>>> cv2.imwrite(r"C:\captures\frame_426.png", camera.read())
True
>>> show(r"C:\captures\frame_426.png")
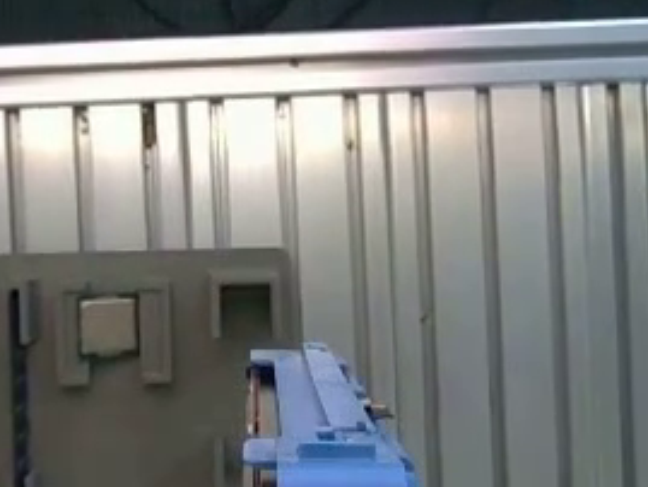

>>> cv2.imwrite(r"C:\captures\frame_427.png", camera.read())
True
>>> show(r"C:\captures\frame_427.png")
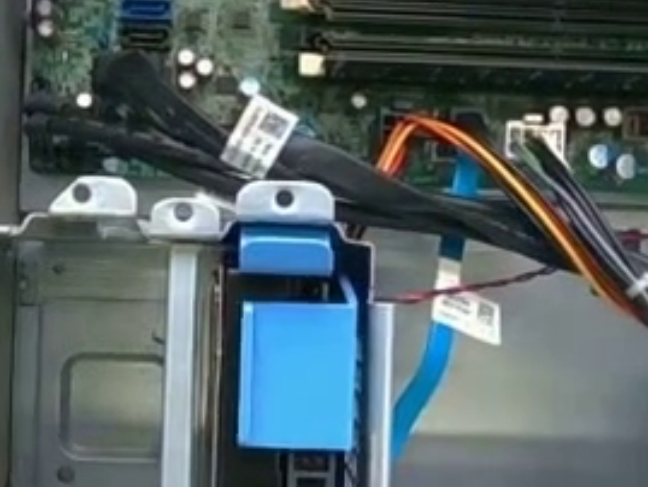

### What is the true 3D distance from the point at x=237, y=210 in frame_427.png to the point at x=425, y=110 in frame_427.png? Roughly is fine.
It comes to 15 cm.

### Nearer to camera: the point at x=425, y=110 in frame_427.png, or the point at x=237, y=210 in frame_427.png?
The point at x=237, y=210 in frame_427.png, it seems.

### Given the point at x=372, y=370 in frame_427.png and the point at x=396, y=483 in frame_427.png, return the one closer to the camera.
That would be the point at x=372, y=370 in frame_427.png.

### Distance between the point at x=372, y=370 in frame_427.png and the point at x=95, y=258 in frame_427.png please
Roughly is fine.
The distance is about 16 cm.

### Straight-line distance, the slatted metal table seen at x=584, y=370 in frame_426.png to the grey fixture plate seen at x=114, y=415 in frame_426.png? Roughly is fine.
Looks like 28 cm.

